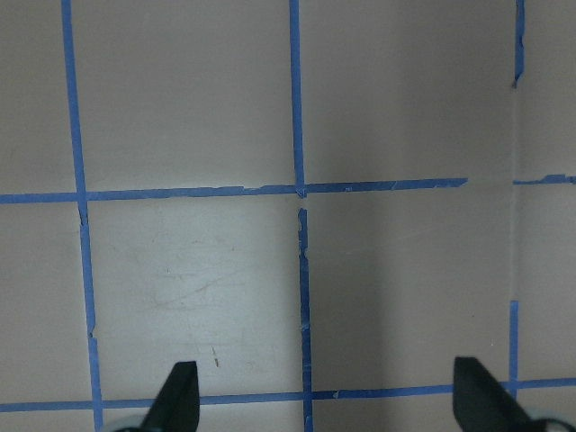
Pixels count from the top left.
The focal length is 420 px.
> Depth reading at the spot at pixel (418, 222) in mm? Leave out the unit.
471
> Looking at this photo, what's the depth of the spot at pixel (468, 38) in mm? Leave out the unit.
455
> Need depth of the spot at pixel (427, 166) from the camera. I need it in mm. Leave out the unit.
466
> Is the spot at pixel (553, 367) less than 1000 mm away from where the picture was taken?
Yes
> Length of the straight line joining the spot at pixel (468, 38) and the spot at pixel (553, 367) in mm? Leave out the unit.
392
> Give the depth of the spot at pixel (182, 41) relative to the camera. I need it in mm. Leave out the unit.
449
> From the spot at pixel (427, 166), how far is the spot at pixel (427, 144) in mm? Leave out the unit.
24
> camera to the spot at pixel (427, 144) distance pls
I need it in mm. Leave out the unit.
464
